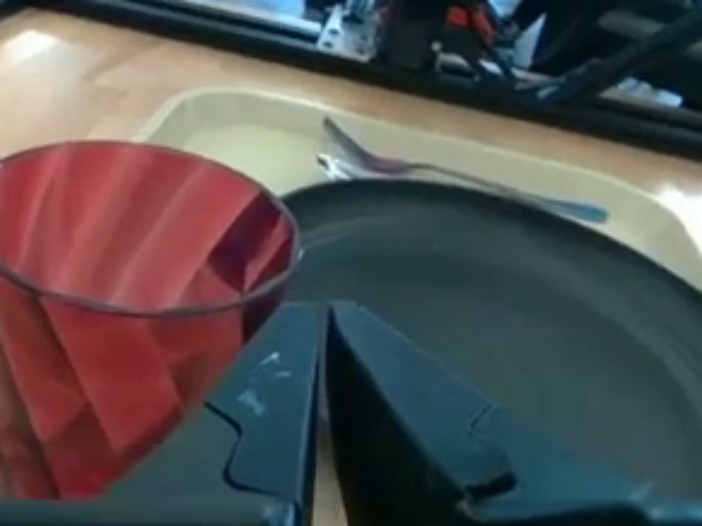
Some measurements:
<question>Estimate the distance between the camera and point (623,261). Use a full sentence.</question>
<answer>The depth at point (623,261) is 42.1 centimetres.</answer>
<question>Estimate depth: point (201,365). Use a full sentence.</question>
<answer>In camera coordinates, point (201,365) has a depth of 18.2 centimetres.</answer>
<question>Is point (437,162) located more distant from the camera compared to point (592,433)? Answer yes or no.</question>
<answer>yes</answer>
<question>How far into the scene is point (556,302), counting from the camera? Use a full sentence.</question>
<answer>The depth at point (556,302) is 42.4 centimetres.</answer>
